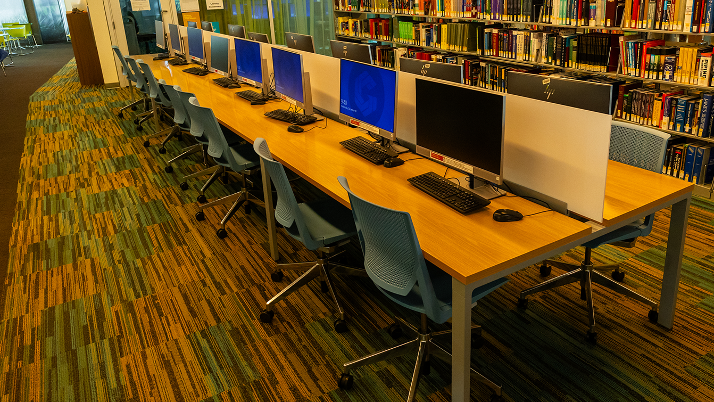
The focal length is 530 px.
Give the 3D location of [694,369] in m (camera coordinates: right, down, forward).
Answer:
(1.45, 0.73, 2.30)

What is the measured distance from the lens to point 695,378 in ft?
7.38

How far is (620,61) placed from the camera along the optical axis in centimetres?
419

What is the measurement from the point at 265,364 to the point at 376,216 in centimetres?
102

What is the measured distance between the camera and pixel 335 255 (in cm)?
313

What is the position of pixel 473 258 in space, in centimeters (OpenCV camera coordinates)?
(40, 19, 181)

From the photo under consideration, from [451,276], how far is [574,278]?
1.26 meters

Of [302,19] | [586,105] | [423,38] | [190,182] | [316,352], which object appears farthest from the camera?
[302,19]

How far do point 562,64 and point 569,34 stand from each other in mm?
272

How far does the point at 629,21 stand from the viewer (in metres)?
4.07

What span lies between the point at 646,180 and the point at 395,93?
127 cm

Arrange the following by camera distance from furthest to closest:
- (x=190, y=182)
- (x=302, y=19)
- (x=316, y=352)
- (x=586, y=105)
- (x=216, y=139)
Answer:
(x=302, y=19) > (x=190, y=182) > (x=216, y=139) > (x=316, y=352) > (x=586, y=105)

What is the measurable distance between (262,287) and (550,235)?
5.74 feet

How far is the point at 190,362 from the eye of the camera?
8.31ft

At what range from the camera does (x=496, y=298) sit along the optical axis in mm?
2880

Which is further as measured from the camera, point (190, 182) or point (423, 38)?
point (423, 38)

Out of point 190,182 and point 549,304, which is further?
point 190,182

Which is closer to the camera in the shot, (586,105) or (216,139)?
(586,105)

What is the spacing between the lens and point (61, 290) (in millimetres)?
3181

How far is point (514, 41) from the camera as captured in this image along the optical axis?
509 centimetres

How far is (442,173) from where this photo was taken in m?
2.61

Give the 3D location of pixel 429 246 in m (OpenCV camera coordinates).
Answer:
(0.26, 0.16, 1.91)

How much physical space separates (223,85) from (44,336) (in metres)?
3.02
